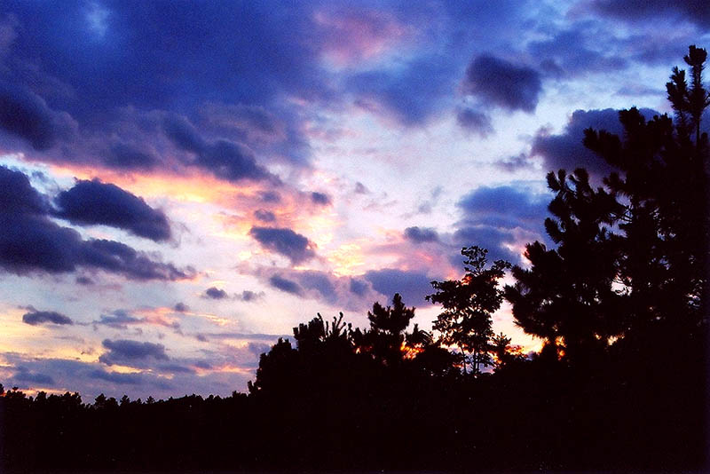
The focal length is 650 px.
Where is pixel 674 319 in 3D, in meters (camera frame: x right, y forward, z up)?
(9.45, 19.34, -2.45)

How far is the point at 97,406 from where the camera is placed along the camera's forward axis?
1546 centimetres

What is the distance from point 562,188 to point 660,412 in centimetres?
1361

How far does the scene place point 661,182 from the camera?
24062mm

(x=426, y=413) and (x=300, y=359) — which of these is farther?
(x=300, y=359)

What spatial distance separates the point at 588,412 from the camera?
53.6ft

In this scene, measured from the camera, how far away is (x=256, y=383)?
40.7 meters

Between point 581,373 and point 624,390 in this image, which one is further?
point 581,373

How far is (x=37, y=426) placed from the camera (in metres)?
14.4

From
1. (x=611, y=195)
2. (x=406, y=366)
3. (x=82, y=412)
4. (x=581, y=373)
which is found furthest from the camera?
(x=406, y=366)

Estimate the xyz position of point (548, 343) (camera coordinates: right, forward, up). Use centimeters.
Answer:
(756, 2566, -419)

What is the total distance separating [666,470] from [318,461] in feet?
27.1

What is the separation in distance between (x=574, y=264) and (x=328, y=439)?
14566 mm

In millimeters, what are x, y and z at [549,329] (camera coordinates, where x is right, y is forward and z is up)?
(7936, 26672, -3778)

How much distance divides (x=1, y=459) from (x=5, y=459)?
114 millimetres

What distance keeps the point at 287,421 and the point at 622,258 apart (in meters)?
15.7

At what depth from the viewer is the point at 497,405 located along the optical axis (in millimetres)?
16797

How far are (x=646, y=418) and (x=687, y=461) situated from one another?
132 centimetres

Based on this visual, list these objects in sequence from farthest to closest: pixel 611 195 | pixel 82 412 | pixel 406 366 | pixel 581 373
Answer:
pixel 406 366 → pixel 611 195 → pixel 581 373 → pixel 82 412

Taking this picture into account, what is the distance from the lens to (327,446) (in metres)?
15.2

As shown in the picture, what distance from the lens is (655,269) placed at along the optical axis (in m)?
23.6

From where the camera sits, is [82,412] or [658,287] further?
[658,287]

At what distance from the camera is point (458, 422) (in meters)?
15.6
